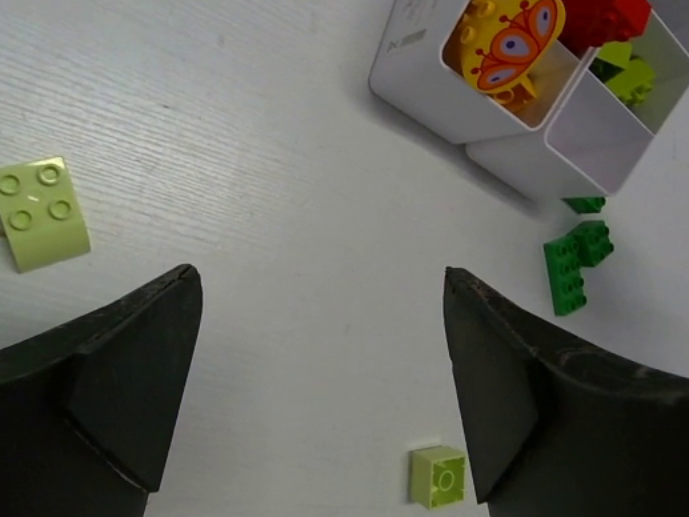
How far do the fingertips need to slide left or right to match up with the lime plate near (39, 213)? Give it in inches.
Left: 5 in
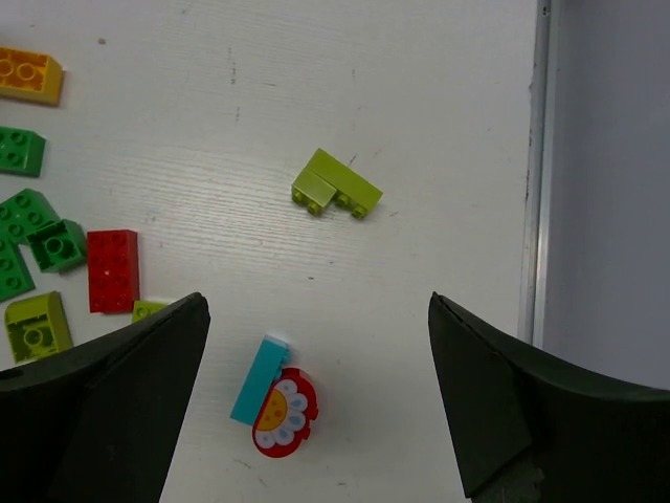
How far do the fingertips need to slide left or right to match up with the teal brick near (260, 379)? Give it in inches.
Left: 2 in
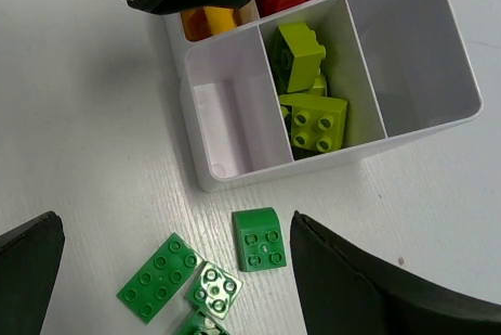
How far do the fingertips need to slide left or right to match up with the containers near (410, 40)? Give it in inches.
Right: 6 in
